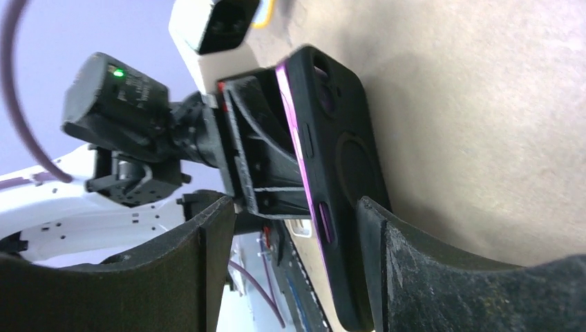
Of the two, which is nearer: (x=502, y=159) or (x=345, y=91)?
(x=502, y=159)

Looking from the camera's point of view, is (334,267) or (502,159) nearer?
(502,159)

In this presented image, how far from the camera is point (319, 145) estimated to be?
0.151 metres

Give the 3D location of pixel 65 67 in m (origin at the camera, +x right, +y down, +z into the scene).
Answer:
(-0.447, -0.199, 0.570)

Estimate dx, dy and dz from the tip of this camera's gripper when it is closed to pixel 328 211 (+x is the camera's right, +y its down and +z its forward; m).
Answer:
(0.017, 0.005, 0.001)

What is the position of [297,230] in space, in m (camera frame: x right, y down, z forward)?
(-0.002, 0.078, 0.393)

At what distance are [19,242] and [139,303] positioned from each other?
1.436ft

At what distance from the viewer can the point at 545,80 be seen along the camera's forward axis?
0.339ft

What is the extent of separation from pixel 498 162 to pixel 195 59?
179mm

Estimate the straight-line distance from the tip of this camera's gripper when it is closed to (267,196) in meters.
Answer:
0.074

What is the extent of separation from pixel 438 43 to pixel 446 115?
36 mm

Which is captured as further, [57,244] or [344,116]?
[57,244]

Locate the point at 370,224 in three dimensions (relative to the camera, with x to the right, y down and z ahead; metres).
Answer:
(0.029, 0.021, 0.120)

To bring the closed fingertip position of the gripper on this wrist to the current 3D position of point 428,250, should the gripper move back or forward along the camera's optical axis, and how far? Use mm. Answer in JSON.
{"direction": "back", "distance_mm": 70}

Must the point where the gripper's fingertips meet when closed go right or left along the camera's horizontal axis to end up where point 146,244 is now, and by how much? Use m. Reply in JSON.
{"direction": "left", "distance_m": 0.043}

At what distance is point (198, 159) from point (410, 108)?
172 mm

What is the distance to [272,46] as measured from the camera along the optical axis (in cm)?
42.4

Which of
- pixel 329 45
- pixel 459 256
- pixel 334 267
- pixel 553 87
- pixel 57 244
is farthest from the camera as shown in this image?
pixel 57 244

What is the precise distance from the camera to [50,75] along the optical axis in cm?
57.0

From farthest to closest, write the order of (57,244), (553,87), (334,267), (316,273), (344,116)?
(57,244) → (316,273) → (344,116) → (334,267) → (553,87)

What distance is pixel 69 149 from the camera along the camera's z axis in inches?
25.09

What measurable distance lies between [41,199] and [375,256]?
13.14 inches

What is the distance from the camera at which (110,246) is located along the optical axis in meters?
0.426

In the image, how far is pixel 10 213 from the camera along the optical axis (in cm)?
29.7

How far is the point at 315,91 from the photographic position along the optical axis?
6.10 inches

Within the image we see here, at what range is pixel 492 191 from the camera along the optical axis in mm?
127

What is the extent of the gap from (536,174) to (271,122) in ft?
0.459
